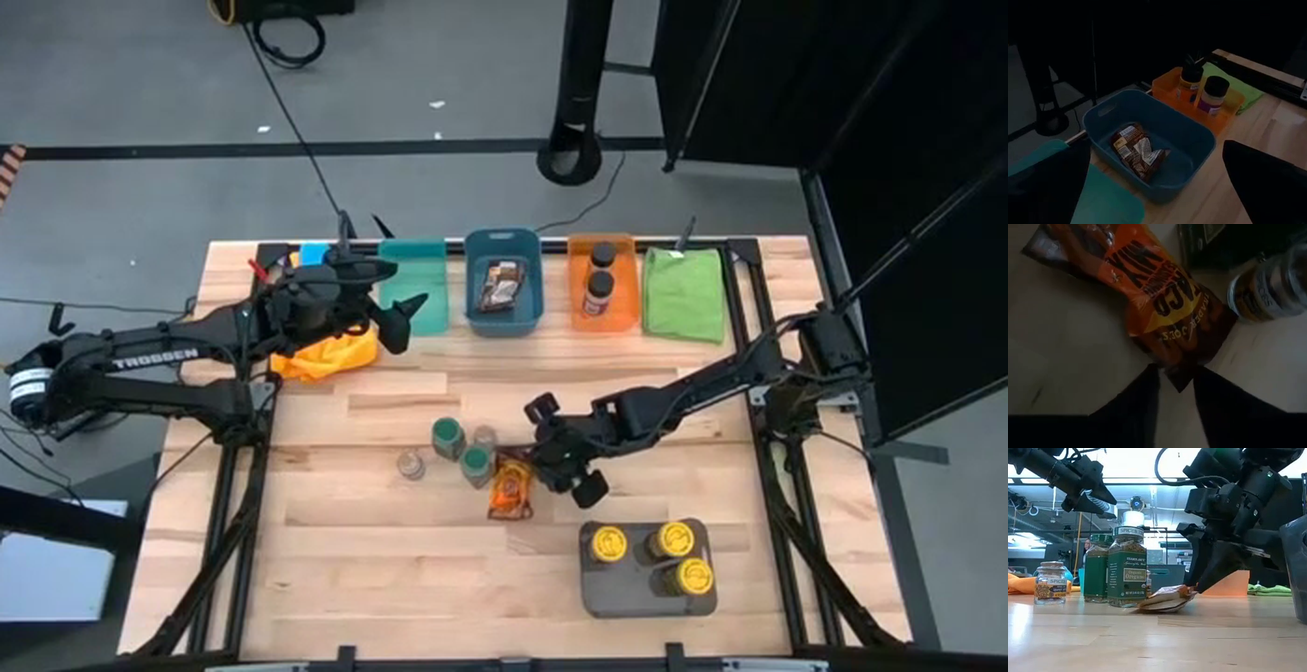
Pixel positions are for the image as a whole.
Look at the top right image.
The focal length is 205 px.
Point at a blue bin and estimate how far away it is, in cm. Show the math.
Pixel: (1190, 136)
Edge pixels: (1104, 100), (1193, 177)
Size in the image = √((1193 - 1104)² + (177 - 100)²) = 118 px
Actual size ≈ 21.6 cm
Distance = focal length × actual size / size in the image = 205 × 21.6 / 118 = 37.5 cm
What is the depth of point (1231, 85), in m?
0.60
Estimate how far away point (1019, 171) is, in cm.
29.1
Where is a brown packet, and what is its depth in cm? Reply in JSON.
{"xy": [1136, 148], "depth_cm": 36.6}
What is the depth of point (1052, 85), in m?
1.43
